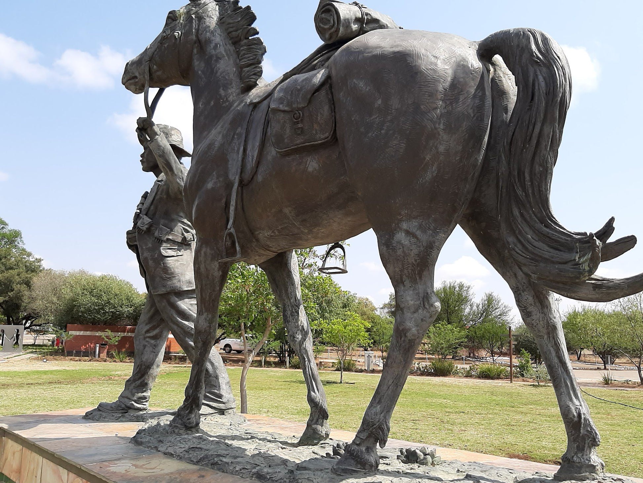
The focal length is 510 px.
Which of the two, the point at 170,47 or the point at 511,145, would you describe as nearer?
the point at 511,145

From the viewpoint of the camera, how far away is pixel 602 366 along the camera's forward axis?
119 feet

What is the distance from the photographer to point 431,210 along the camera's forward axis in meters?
2.53

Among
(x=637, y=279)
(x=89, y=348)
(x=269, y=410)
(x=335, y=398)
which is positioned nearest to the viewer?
(x=637, y=279)

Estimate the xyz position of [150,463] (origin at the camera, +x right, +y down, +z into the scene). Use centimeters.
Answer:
(-108, 140, 320)

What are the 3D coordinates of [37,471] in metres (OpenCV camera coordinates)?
(-2.16, 1.75, 3.86)

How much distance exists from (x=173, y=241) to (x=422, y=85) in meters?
3.38

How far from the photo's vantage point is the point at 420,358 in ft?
131

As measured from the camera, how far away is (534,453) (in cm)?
752

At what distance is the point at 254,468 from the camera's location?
9.43 ft

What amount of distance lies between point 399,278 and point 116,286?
38428 mm

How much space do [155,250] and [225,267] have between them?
68.4 inches

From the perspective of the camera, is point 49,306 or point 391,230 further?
point 49,306

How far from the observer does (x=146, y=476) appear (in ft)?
9.55

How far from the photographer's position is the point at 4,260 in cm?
4672

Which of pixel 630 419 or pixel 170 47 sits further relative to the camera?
pixel 630 419

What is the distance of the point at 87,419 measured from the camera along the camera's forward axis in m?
5.06

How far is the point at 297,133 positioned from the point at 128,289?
38.5 metres

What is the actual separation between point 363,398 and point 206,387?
10837 millimetres

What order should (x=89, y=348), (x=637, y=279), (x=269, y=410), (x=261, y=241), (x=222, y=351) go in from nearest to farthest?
(x=637, y=279) < (x=261, y=241) < (x=269, y=410) < (x=89, y=348) < (x=222, y=351)

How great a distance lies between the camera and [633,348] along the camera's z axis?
929 inches

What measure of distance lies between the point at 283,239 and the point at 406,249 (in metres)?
1.06

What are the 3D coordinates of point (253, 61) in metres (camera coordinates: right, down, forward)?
(-0.53, -1.39, 3.92)
